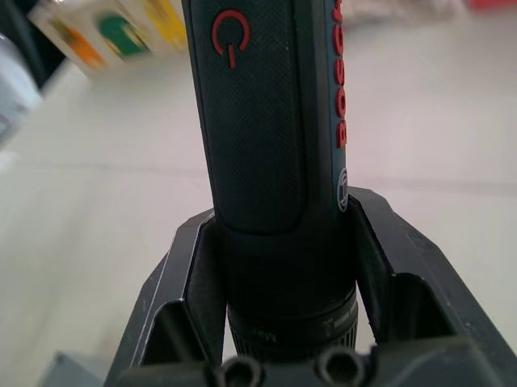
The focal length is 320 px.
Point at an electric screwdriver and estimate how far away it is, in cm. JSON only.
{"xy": [268, 68], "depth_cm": 6.0}
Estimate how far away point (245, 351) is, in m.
0.08
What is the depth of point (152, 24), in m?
0.47
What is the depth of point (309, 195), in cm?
6.7
